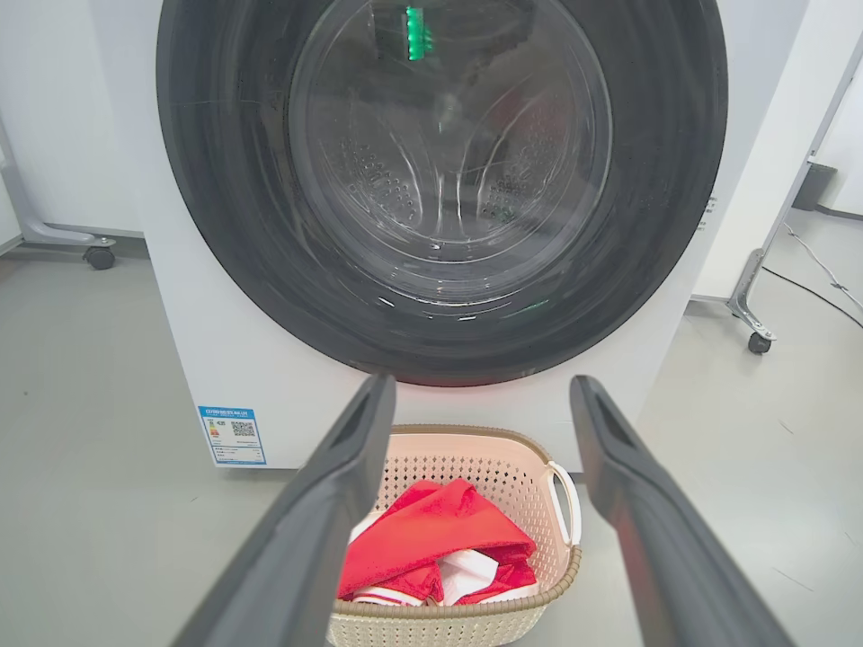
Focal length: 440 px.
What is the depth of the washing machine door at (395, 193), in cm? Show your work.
True size ≈ 46.7 cm
Edge pixels: (180, 193), (709, 193)
Apparent size = 709 - 180 = 529 px
Distance from the camera = focal length · true size / apparent size = 440 · 46.7 / 529 = 38.8 cm
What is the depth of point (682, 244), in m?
0.424
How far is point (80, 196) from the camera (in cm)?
88.6
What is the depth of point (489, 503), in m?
0.517
